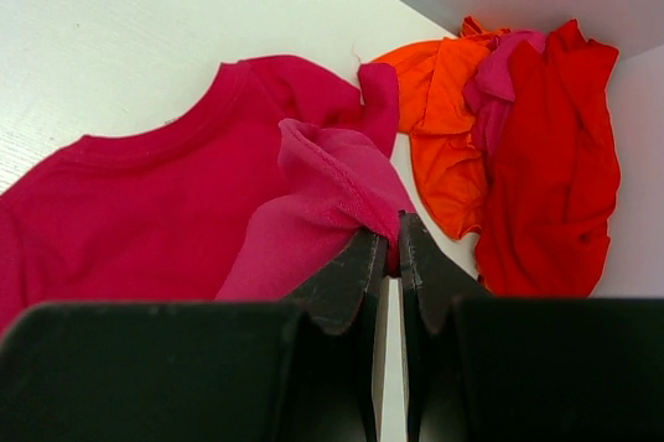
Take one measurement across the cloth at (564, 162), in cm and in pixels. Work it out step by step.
Physical span ≈ 13.0 cm
Edge pixels: (497, 150), (619, 172)
Span in pixels = sqrt((619 - 497)^2 + (172 - 150)^2) = 124 px
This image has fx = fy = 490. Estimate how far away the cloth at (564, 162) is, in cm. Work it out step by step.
Depth = focal length * physical span / span in pixels = 490 * 13.0 / 124 = 51.4 cm
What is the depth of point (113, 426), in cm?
2.9
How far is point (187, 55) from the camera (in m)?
0.467
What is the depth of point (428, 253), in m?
0.106
